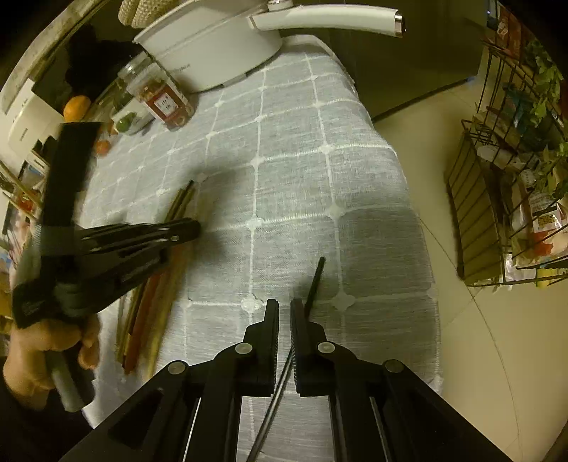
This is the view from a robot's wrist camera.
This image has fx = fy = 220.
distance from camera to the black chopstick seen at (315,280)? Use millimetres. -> It's about 159 mm away.
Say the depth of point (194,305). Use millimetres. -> Looks like 185 mm.
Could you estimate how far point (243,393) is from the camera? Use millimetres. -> 67 mm.
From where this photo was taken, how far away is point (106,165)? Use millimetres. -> Its depth is about 348 mm.
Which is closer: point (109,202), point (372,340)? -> Going with point (372,340).
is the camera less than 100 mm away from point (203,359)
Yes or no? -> no
